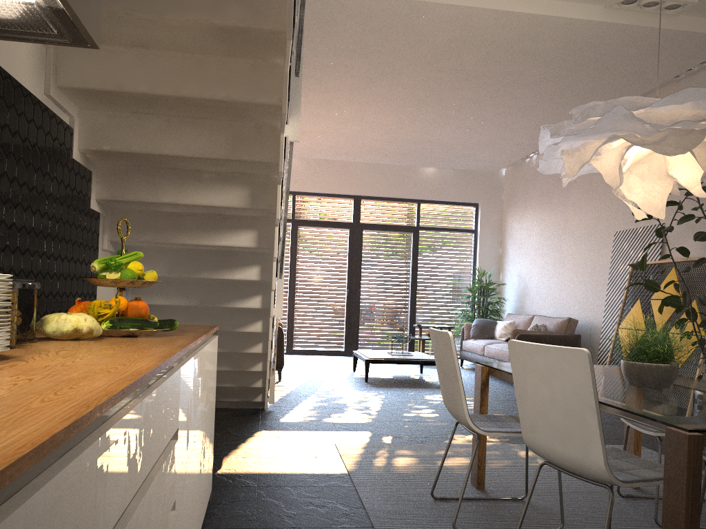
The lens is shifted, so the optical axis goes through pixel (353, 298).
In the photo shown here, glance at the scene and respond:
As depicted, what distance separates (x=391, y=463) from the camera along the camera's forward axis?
3907 millimetres

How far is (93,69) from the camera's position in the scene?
2.33 meters

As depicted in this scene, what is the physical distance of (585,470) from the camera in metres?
2.13

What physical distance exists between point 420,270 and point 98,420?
1048 cm

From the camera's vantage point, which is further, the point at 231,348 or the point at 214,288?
the point at 231,348

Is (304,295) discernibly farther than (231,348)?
Yes

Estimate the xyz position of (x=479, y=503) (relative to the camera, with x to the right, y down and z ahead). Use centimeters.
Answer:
(66, 107, 318)

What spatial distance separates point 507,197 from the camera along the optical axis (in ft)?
36.5

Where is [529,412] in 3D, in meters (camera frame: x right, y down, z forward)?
(0.68, 0.44, 2.34)

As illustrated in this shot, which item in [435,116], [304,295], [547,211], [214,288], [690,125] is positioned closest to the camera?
[690,125]

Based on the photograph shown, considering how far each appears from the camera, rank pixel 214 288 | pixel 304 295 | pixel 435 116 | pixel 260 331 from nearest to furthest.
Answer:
pixel 214 288, pixel 260 331, pixel 435 116, pixel 304 295

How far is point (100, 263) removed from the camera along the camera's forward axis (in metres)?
2.11

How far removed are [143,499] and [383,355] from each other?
22.9ft

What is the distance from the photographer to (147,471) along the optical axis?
4.15 feet

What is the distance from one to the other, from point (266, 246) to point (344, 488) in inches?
55.1

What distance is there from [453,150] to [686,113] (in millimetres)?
7268

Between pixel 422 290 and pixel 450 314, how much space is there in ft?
2.28

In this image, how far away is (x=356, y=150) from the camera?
9780mm

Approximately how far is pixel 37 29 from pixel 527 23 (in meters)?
4.53

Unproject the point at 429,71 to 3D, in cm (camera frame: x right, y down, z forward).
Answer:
(78, -234, 628)

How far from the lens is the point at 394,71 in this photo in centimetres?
632

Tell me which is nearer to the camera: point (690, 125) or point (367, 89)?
point (690, 125)

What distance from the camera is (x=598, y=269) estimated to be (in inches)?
314
